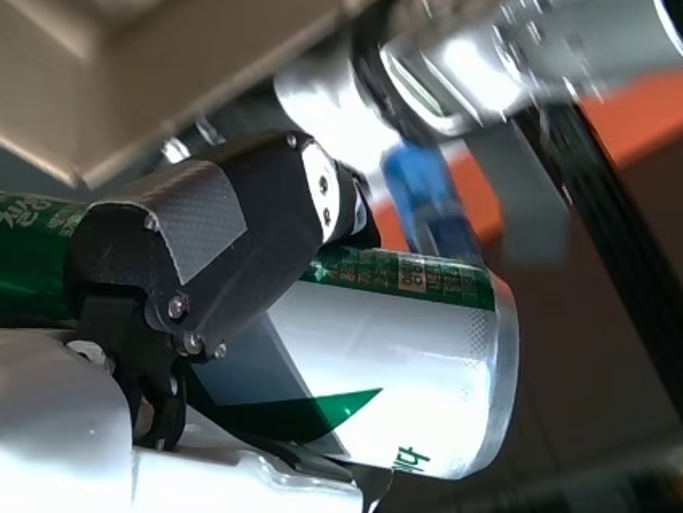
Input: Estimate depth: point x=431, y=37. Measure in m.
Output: Roughly 0.263 m.
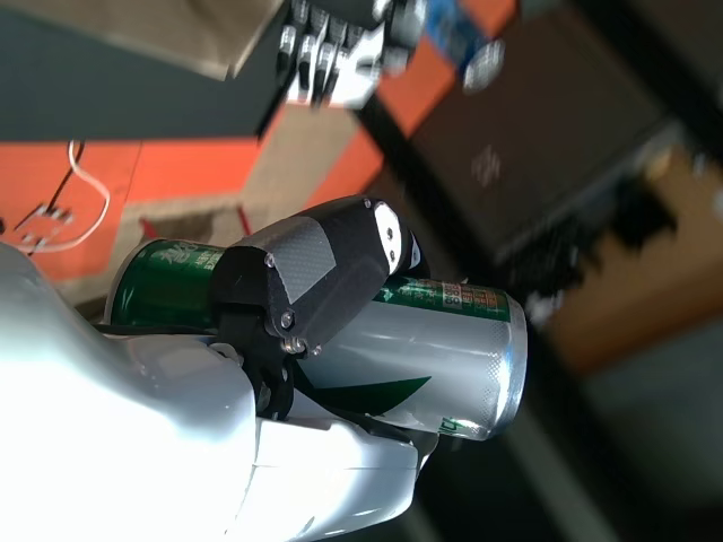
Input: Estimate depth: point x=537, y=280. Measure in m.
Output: Roughly 2.149 m.
